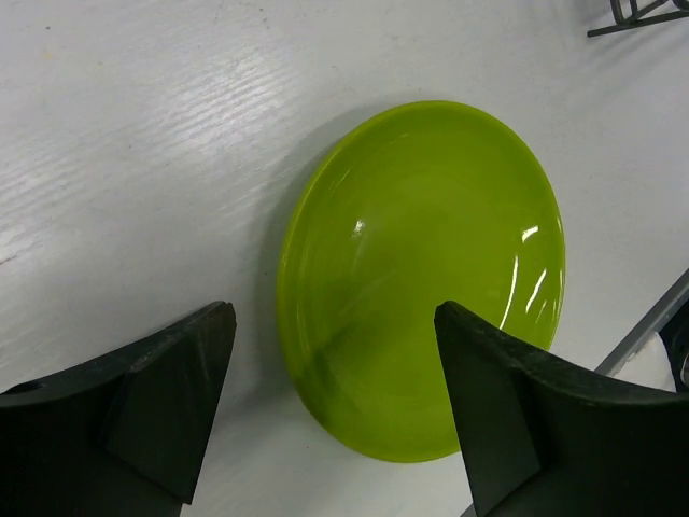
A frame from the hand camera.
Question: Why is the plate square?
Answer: It isn't square; it's round.

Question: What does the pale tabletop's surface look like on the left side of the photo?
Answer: It is pale and slightly shiny, with faint streaky lines and a few small dark specks.

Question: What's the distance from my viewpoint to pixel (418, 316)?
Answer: 18.4 cm

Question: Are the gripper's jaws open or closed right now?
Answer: They're open.

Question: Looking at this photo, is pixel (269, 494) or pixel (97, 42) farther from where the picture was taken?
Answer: pixel (269, 494)

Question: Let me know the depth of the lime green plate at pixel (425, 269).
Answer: 18.3 cm

